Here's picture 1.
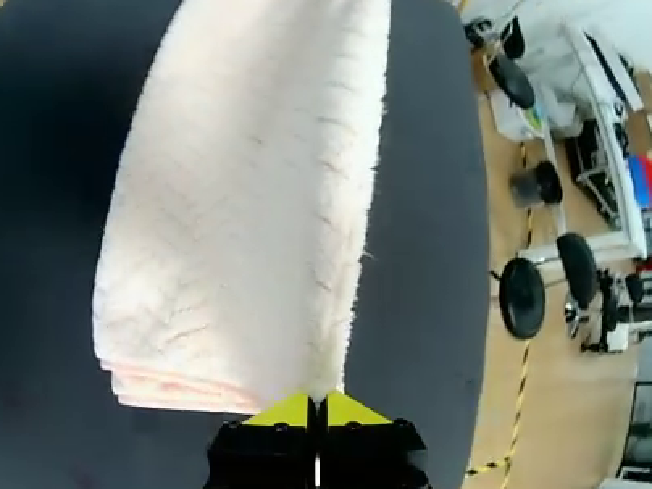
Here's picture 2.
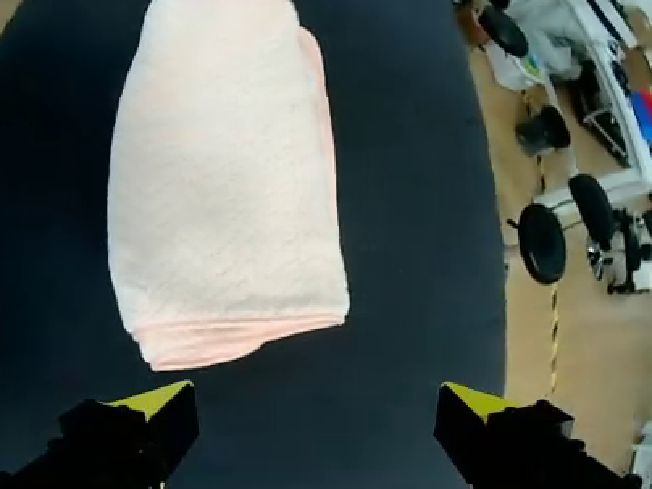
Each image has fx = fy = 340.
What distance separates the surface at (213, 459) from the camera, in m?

approx. 0.239 m

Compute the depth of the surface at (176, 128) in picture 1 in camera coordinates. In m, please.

approx. 0.202 m

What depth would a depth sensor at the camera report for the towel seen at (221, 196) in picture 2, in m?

approx. 0.257 m

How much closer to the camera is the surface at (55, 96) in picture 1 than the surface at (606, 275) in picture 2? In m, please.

1.719 m

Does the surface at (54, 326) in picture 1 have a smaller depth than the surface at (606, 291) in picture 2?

yes

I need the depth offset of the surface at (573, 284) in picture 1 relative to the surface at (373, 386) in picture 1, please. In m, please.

approx. 0.738 m

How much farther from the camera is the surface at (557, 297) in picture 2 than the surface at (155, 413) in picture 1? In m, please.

1.390 m

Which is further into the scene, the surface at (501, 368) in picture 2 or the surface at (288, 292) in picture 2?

the surface at (501, 368) in picture 2

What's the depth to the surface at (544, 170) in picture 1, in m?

approx. 1.600 m

